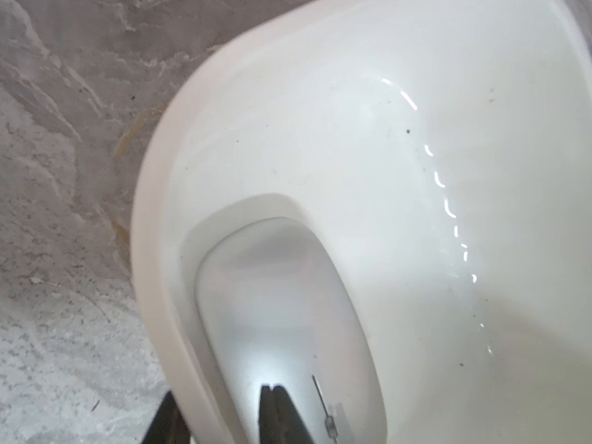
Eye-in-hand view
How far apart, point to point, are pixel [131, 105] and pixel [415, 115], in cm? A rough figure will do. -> 13
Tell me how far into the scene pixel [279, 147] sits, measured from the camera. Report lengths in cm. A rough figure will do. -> 16
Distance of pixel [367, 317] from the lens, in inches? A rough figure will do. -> 7
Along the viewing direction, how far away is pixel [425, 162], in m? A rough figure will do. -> 0.19
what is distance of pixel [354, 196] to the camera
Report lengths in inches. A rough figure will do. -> 7
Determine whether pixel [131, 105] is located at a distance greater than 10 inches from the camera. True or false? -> False.
